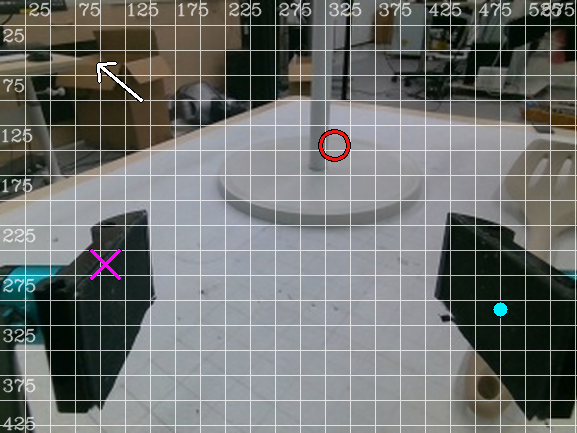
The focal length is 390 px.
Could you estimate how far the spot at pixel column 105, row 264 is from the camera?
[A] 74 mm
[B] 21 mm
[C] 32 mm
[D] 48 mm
[A] 74 mm
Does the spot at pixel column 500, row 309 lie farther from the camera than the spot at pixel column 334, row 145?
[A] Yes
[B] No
[B] No
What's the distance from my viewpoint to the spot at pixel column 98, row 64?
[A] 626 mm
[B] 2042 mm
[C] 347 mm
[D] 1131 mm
[B] 2042 mm
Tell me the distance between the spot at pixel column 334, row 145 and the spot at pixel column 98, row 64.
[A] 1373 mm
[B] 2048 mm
[B] 2048 mm
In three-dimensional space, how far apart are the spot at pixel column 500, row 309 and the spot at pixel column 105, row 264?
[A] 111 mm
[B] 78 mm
[B] 78 mm
